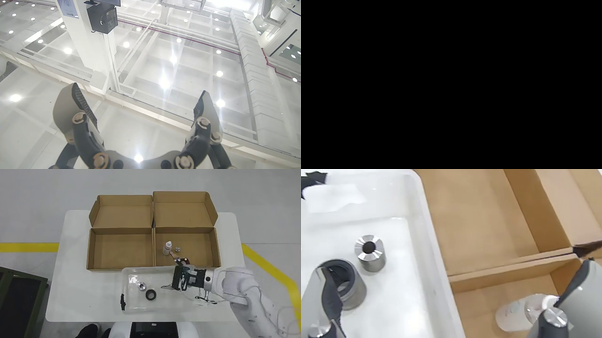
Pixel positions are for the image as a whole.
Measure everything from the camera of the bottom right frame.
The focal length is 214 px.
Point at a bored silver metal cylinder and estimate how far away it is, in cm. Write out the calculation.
Position in the image: (370, 254)
Opposite edges: (357, 256), (384, 250)
Apparent span = √((384 - 357)² + (256 - 250)²) = 28 px
Actual span ≈ 3.4 cm
Distance from the camera = focal length × actual span / apparent span = 214 × 3.4 / 28 = 26.0 cm
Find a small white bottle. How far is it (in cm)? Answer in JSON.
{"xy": [519, 312], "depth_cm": 25.7}
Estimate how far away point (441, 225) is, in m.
0.366
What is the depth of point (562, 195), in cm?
38.9
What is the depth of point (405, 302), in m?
0.312
